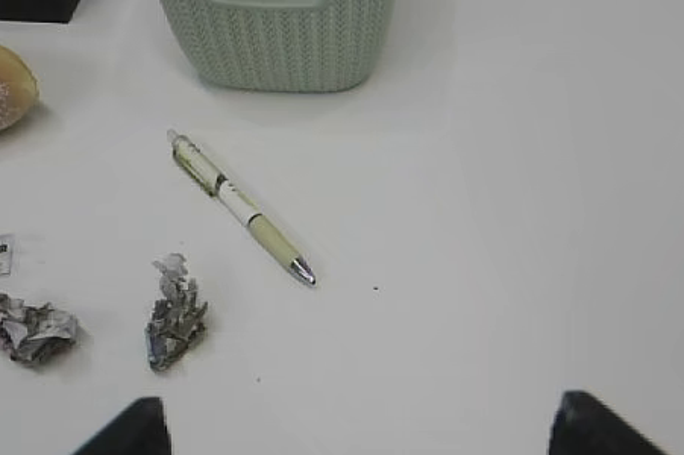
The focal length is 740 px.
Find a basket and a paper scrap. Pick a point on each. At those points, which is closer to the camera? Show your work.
Basket: at (275, 6), depth ≈ 42.1 cm
Paper scrap: at (32, 334), depth ≈ 35.7 cm
Depths: 35.7 < 42.1
Answer: paper scrap
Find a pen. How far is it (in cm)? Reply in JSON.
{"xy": [187, 155], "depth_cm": 44.2}
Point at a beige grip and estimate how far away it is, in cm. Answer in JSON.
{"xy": [267, 235], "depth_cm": 40.7}
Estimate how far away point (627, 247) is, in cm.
41.5
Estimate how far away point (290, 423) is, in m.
0.351
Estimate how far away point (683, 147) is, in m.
0.461
